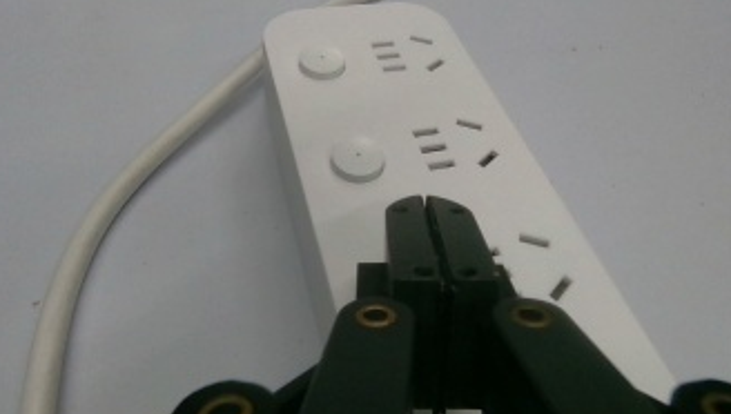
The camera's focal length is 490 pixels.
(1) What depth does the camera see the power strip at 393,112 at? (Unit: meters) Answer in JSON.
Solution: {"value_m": 0.145}
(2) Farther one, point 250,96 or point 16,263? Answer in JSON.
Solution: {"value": "point 250,96"}
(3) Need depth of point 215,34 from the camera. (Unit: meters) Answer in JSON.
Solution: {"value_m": 0.209}
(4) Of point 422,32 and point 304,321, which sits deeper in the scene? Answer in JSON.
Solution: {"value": "point 422,32"}
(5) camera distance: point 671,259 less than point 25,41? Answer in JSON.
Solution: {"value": true}
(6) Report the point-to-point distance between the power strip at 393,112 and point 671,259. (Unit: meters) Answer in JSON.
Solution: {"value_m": 0.106}
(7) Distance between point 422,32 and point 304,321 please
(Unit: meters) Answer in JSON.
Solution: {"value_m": 0.106}
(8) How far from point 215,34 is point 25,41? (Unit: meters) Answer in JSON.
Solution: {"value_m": 0.074}
